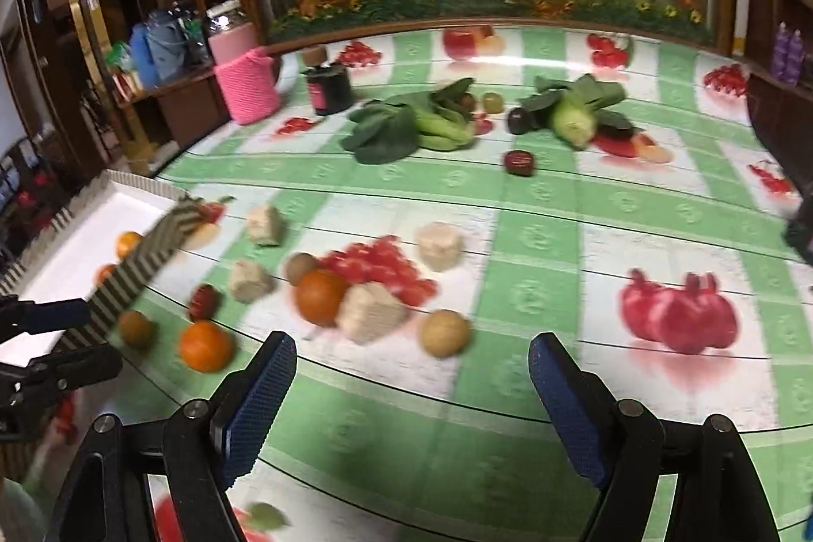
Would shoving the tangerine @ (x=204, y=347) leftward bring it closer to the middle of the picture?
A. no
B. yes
A
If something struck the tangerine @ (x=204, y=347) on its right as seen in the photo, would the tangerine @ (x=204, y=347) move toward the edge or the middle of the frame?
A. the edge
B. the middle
A
